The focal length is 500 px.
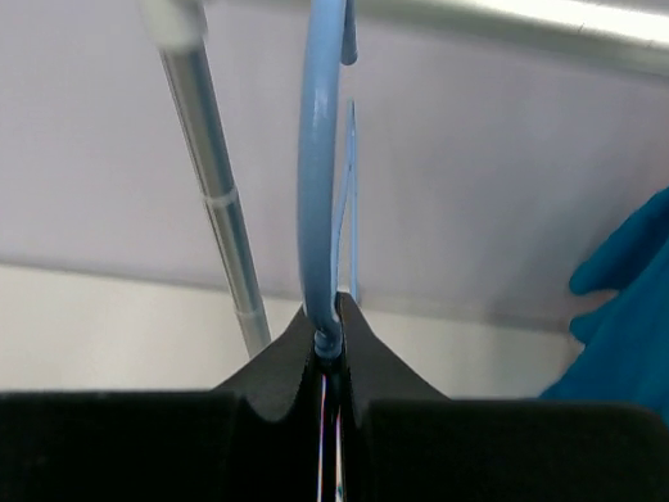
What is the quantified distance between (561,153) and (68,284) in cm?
68.0

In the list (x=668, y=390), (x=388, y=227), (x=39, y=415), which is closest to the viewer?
(x=39, y=415)

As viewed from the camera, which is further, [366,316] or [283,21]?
[366,316]

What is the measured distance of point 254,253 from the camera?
647 millimetres

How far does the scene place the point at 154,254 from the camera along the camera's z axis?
2.251ft

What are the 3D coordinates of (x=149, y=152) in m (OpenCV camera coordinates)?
(-0.199, -0.107, 0.538)

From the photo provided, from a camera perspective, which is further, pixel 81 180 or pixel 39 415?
pixel 81 180

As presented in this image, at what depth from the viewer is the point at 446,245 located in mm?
576

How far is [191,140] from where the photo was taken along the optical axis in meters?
0.247

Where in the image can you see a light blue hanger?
(313,125)

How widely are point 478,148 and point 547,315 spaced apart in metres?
0.289

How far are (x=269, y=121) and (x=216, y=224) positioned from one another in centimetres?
21.5

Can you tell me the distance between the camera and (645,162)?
1.461ft

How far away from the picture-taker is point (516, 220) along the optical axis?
1.725 ft

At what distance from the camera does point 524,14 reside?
144mm

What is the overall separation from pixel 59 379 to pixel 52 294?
146 millimetres

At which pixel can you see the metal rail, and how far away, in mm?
(498,10), 146 mm

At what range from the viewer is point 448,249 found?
1.905ft

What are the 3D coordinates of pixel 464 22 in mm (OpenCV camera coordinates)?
(39, -69, 150)
